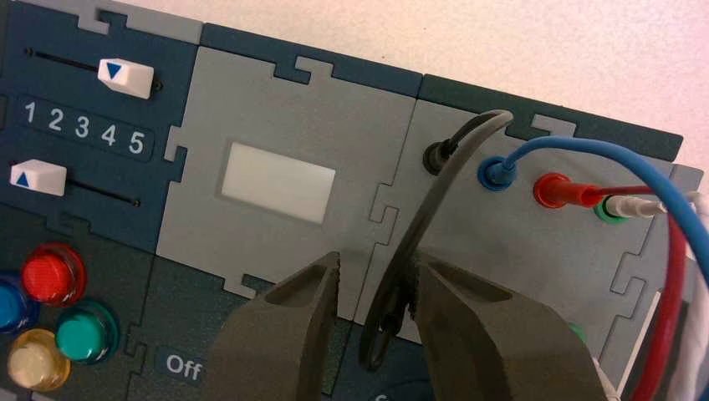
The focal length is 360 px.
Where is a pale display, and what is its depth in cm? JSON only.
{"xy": [276, 184], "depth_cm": 15.3}
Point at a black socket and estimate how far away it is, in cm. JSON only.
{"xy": [435, 158], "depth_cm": 14.0}
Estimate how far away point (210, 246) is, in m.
0.159
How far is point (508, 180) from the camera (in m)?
0.138
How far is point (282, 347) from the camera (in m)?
0.071
